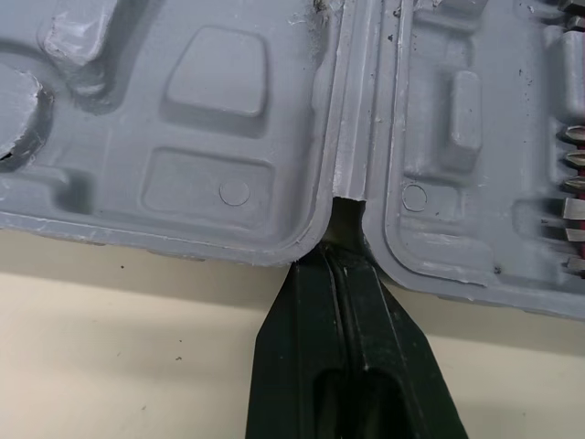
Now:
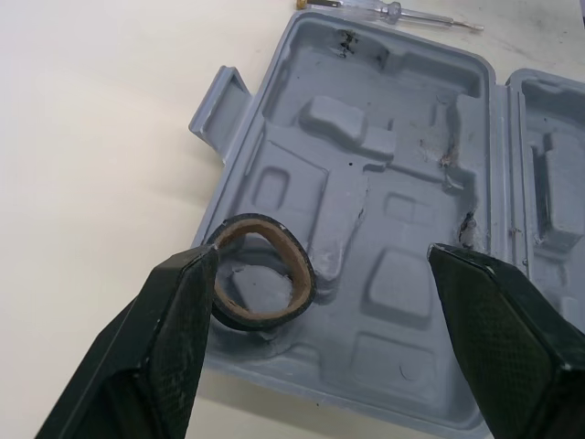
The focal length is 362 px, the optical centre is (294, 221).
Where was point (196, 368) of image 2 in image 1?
on the gripper
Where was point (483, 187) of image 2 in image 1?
out of view
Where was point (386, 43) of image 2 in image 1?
out of view
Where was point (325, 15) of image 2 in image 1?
out of view
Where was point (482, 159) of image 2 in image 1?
out of view
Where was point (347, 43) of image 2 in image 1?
out of view
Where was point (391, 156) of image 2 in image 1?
out of view
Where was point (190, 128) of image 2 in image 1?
out of view
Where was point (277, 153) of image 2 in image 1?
out of view
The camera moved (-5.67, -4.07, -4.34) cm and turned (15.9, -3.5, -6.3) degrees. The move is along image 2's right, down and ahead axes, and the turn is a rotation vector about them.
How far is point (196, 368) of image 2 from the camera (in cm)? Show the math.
Same point in image 1: it moves with the camera, so can't triangulate
Depth by eye ≈ 7.9 cm
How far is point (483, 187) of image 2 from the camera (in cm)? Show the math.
Same point in image 1: out of view, so can't triangulate
Depth by eye ≈ 16.8 cm
